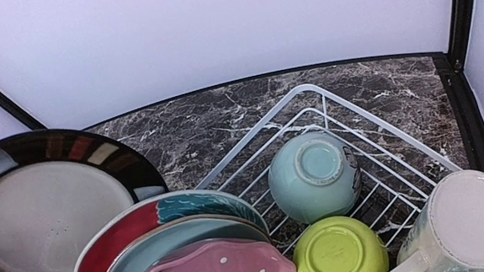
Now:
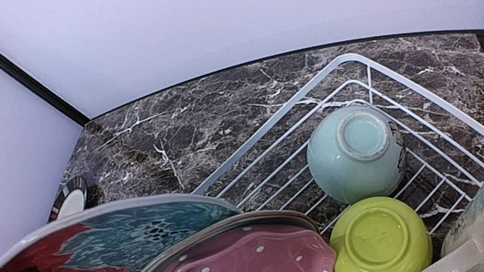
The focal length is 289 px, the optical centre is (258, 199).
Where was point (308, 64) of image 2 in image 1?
[270, 89]
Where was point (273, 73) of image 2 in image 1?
[237, 98]
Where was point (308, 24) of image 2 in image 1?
[272, 50]
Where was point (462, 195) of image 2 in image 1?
[414, 211]
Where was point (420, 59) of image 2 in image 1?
[377, 83]
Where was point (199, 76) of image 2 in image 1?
[167, 99]
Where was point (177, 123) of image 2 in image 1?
[145, 146]
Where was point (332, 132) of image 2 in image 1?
[291, 159]
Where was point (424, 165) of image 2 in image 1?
[378, 184]
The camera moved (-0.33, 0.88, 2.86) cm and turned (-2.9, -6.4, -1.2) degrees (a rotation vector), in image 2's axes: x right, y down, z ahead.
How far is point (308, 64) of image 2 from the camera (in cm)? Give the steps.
Same point in image 1: (270, 89)
Lens distortion: too large to triangulate
Depth by eye ≈ 47.0 cm
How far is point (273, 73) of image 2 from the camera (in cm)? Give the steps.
Same point in image 1: (237, 98)
Lens distortion: too large to triangulate
Depth by eye ≈ 50.2 cm
